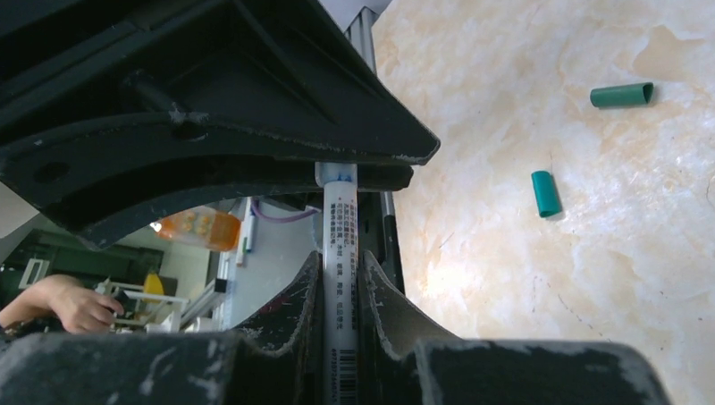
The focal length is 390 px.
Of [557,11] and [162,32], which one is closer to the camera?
[162,32]

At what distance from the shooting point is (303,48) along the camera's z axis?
0.13 m

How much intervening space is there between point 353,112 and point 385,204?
290 millimetres

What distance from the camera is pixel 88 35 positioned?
0.331 ft

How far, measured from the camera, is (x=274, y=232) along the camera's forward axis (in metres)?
0.65

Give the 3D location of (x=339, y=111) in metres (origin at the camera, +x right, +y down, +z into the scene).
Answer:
(-0.006, -0.030, 0.126)

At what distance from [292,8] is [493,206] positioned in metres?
0.22

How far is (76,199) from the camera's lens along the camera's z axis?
11.8cm

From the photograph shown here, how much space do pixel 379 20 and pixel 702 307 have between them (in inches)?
19.47

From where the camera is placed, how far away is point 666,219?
0.661ft

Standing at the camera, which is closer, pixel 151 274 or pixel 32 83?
pixel 32 83

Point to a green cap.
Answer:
[621,96]

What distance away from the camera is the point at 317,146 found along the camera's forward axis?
0.12m

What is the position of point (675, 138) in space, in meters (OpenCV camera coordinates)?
(0.172, -0.035, 0.208)

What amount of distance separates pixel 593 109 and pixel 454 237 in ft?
0.45

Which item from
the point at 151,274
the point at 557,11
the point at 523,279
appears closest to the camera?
the point at 523,279

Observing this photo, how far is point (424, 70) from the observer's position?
419mm

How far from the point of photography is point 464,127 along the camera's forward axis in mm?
347
